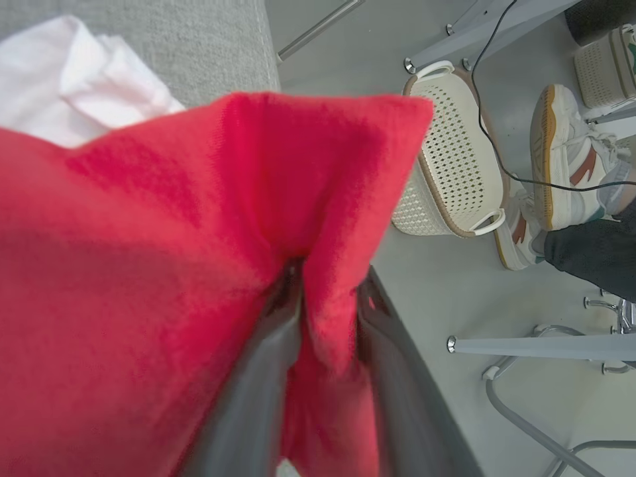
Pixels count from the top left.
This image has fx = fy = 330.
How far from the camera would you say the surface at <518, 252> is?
approximately 86.4cm
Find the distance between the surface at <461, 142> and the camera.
approximately 66.4cm
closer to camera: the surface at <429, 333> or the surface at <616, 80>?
the surface at <429, 333>
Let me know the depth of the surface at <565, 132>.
approximately 56.5cm
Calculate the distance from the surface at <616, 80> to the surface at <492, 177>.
approximately 111.2cm
